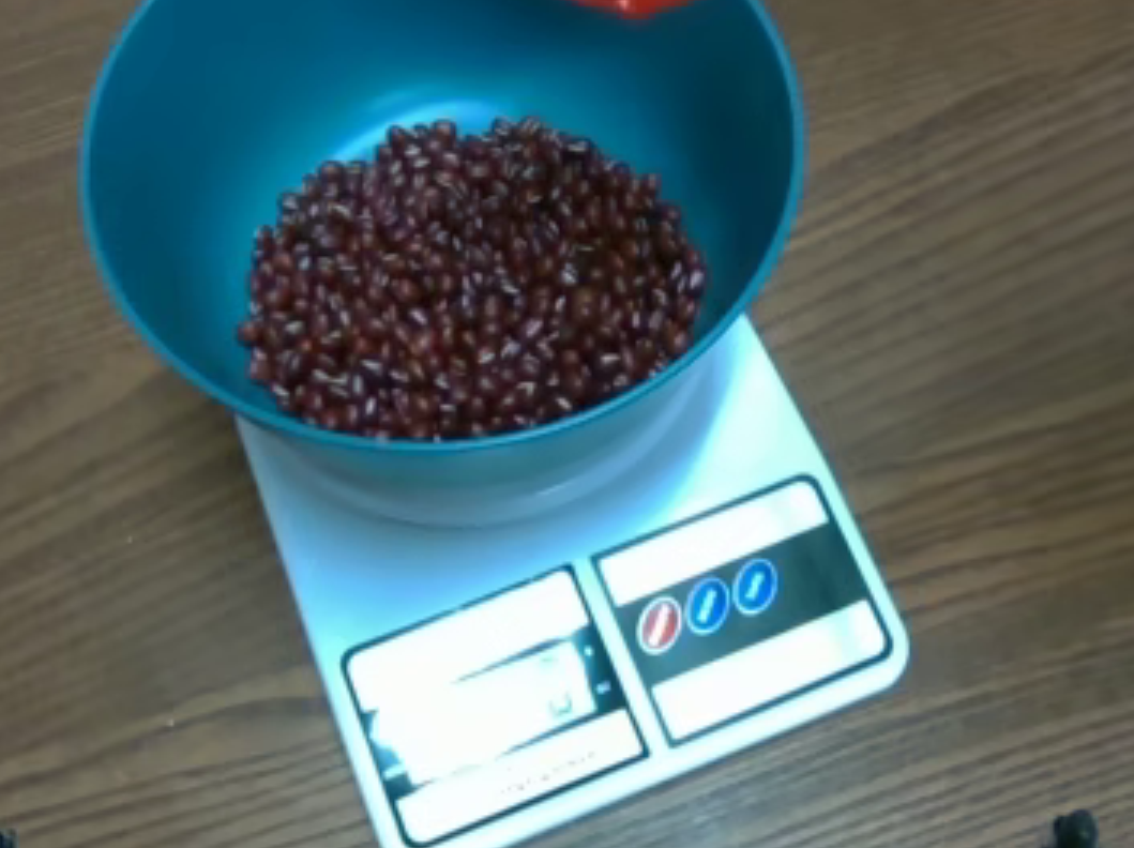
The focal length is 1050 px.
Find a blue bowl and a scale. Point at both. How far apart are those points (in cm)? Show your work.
Blue bowl: pixel (300, 43), depth ≈ 29.0 cm
Scale: pixel (586, 637), depth ≈ 28.2 cm
Gap across the image ≈ 18.3 cm
Depth gap = 29.0 - 28.2 = 0.8 cm
Distance = sqrt(gap across the image^2 + depth gap^2) = sqrt(18.3^2 + 0.8^2) = 18.3 cm
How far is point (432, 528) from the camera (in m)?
0.289
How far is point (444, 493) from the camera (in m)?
0.256
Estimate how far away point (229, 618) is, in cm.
30.7
